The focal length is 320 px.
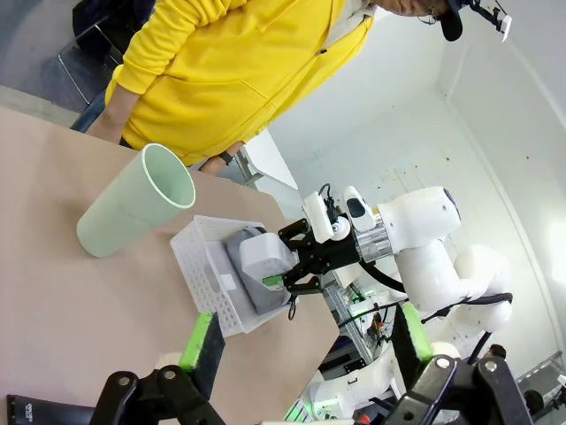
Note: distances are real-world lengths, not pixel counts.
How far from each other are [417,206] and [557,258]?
2827 mm

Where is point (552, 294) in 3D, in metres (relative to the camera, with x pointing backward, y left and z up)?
(-2.368, -2.739, -0.784)

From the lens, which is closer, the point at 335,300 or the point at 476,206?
the point at 335,300

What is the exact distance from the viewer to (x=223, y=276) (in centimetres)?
64.9

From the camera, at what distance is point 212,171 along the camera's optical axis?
3.061ft

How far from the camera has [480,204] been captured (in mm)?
2824

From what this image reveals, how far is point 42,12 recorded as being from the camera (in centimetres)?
139.9

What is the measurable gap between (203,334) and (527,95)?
8.137ft

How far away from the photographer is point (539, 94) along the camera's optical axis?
1506mm

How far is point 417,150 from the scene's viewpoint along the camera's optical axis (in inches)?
124.20

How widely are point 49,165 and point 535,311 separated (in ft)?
12.29

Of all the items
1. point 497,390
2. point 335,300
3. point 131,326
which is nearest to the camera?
point 497,390

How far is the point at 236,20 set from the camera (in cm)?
54.2

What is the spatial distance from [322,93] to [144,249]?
2.50 metres

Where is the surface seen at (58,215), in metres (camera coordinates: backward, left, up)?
(-0.355, 0.299, 0.002)

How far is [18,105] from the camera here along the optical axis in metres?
1.11

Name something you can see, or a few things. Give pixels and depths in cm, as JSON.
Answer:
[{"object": "basket", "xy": [208, 282], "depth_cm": 50.8}, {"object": "cup", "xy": [133, 213], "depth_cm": 33.7}]

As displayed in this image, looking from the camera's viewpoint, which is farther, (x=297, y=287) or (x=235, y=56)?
(x=235, y=56)
